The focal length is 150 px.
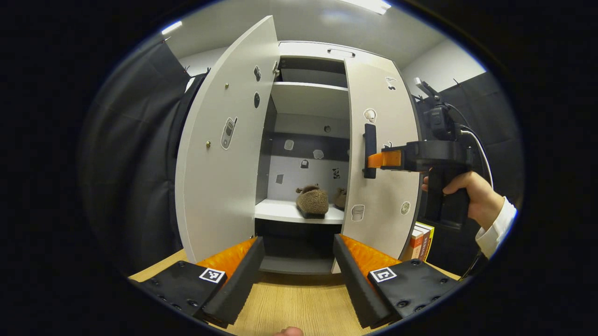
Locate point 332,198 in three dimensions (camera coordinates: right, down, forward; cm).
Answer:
(15.9, 14.6, 66.7)

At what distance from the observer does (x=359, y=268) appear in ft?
0.26

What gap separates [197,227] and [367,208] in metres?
0.40

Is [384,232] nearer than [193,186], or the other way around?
[193,186]

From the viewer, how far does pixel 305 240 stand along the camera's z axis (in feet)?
2.06

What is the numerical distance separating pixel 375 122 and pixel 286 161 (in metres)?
0.42

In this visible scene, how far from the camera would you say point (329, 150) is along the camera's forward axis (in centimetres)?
67.3

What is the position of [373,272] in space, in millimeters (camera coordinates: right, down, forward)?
(49, 74, 65)

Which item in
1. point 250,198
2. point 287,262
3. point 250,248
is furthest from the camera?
point 287,262

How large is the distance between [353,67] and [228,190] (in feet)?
1.97

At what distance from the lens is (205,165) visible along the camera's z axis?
6.15 inches

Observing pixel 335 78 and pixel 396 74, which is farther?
pixel 335 78

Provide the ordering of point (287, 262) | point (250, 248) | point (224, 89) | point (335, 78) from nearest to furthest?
point (250, 248)
point (224, 89)
point (287, 262)
point (335, 78)

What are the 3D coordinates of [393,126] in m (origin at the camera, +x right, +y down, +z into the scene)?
(0.299, -0.157, 0.383)

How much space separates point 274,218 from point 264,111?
344 millimetres

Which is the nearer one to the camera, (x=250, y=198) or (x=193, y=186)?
(x=193, y=186)

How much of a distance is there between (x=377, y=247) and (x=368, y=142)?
363 mm

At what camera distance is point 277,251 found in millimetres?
504

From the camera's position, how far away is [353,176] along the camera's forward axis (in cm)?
37.8

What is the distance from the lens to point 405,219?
362 millimetres

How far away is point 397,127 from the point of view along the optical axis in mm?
382

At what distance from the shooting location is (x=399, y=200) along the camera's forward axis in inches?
14.54

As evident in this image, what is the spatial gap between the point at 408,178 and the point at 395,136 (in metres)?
0.15
